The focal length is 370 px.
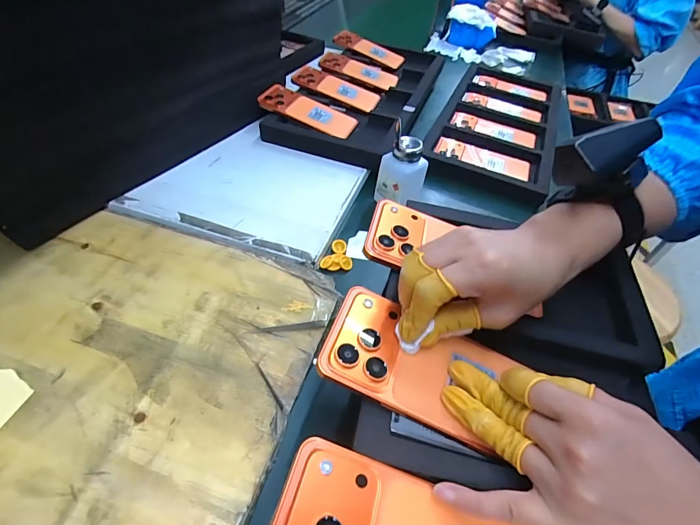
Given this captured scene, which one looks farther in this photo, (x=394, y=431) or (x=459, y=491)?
(x=394, y=431)

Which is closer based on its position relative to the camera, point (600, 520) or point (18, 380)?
point (600, 520)

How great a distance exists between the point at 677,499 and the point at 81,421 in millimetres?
427

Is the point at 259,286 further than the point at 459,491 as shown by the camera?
Yes

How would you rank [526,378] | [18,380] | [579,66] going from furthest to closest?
[579,66] → [18,380] → [526,378]

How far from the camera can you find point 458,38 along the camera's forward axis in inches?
43.91

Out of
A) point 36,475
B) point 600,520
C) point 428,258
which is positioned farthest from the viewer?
point 36,475

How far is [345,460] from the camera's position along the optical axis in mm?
205

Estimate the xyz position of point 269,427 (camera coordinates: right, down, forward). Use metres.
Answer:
(-0.073, 0.151, 0.341)

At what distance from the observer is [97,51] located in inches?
17.38

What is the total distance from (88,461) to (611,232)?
1.490ft

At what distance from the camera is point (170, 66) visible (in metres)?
0.50

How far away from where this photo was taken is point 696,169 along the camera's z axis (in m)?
0.27

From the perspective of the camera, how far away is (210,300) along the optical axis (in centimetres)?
43.2

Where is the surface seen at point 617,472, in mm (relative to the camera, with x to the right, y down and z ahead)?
(129, 102, 181)

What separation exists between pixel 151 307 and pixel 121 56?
0.31 m

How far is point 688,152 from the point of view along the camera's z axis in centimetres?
27.3

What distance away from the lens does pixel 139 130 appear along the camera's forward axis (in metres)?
0.53

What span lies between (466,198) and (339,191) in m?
0.23

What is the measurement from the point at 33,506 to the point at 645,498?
1.337 feet

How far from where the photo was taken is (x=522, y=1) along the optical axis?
4.120 ft

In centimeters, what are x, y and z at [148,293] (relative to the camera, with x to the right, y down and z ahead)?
(-23.3, 3.5, 43.2)

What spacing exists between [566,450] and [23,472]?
1.311 ft
